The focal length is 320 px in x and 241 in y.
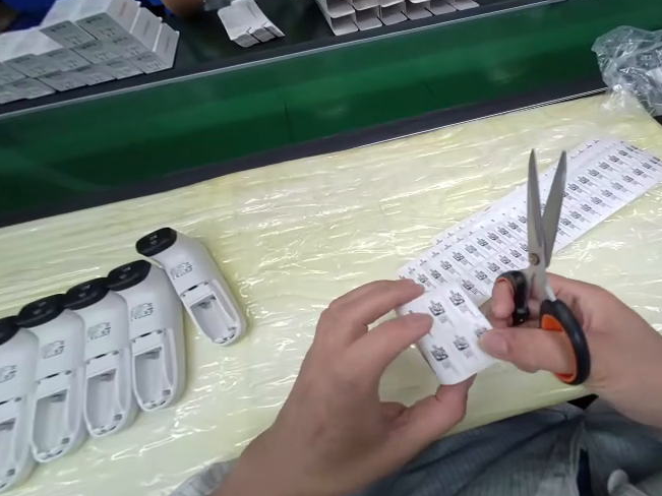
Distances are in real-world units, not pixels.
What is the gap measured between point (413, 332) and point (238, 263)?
24.8 centimetres

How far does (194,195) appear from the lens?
0.41 metres

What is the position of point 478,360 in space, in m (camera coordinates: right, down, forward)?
(0.082, 0.083, 0.179)

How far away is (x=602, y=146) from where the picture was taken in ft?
0.82

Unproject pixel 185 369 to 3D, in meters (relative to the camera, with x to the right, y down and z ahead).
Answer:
(-0.106, 0.123, 0.333)

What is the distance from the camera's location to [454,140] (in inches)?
12.86

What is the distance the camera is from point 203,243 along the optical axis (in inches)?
15.19

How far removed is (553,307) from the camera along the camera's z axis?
5.67 inches

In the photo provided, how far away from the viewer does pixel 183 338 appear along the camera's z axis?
0.35 metres

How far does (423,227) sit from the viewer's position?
1.003 feet

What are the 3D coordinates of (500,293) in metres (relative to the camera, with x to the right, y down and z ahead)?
(0.101, 0.038, 0.182)

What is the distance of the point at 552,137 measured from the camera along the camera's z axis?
28.0 cm

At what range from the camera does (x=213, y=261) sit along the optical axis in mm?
367
